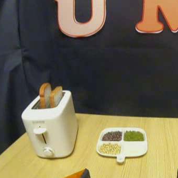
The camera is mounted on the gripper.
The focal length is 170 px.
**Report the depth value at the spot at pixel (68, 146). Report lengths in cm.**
50.1 cm

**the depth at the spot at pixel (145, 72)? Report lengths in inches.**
28.1 in

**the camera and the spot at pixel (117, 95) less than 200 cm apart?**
Yep

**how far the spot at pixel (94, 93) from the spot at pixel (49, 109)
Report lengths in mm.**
409 mm

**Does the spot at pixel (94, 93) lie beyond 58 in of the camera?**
Nope

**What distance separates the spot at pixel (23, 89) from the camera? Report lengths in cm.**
96.8 cm

